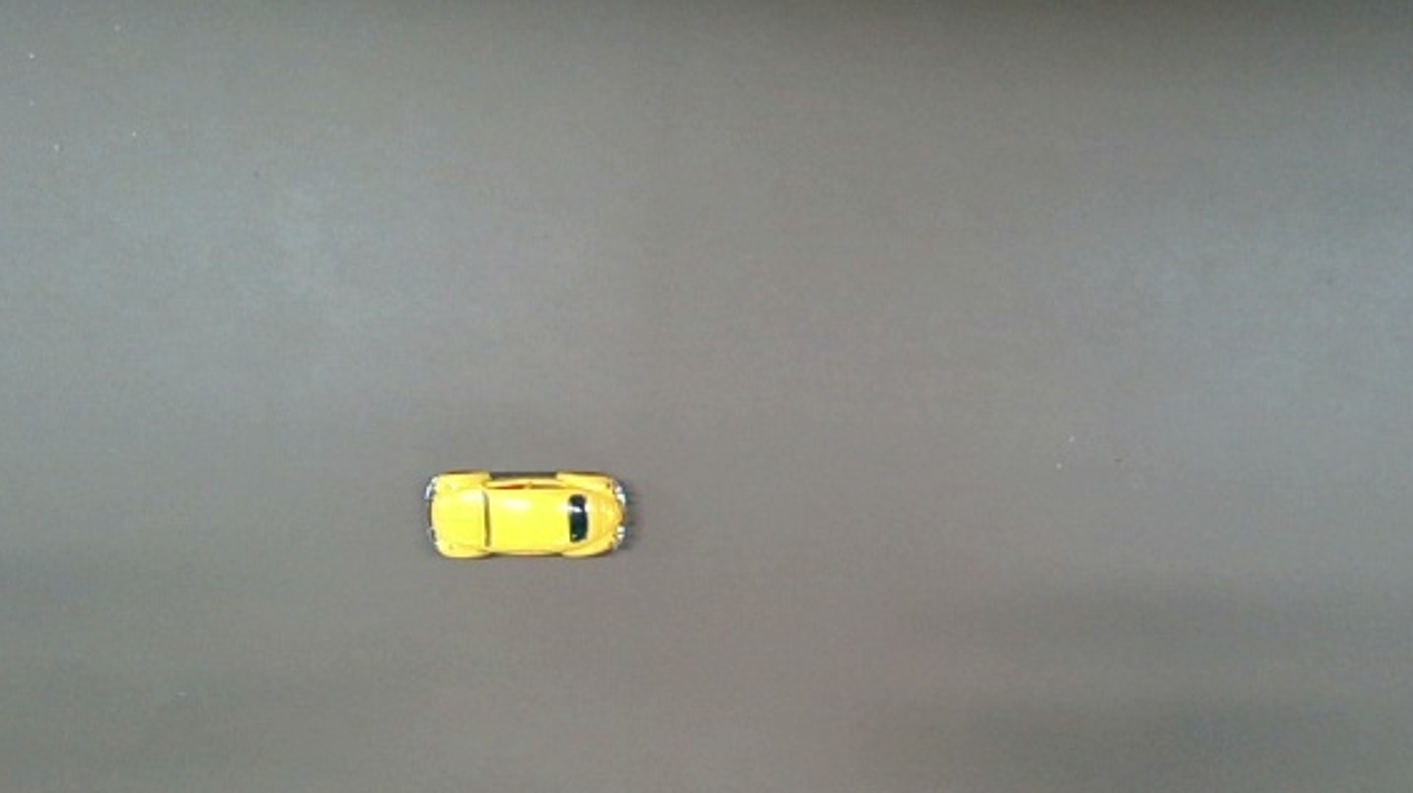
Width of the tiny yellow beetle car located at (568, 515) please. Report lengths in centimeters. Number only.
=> 4.5
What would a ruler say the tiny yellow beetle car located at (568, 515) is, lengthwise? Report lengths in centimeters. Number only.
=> 10.9
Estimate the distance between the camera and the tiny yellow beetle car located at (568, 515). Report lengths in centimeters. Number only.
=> 52.1
